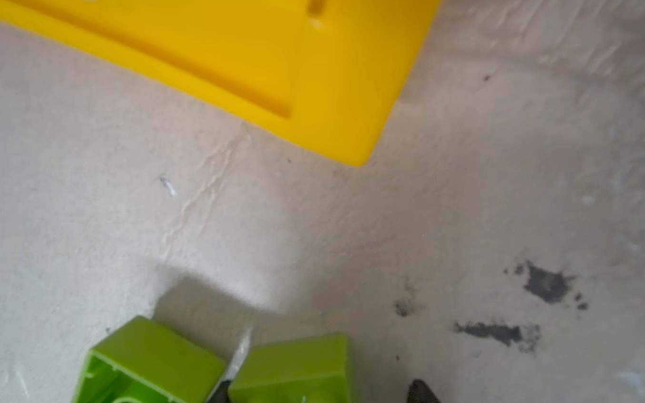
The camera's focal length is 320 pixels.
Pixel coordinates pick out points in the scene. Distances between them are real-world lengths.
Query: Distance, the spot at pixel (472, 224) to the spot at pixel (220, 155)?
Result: approximately 7.3 cm
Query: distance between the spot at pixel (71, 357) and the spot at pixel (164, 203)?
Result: approximately 6.4 cm
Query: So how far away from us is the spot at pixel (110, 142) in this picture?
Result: approximately 9.7 cm
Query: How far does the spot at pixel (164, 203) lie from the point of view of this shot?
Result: approximately 9.8 cm
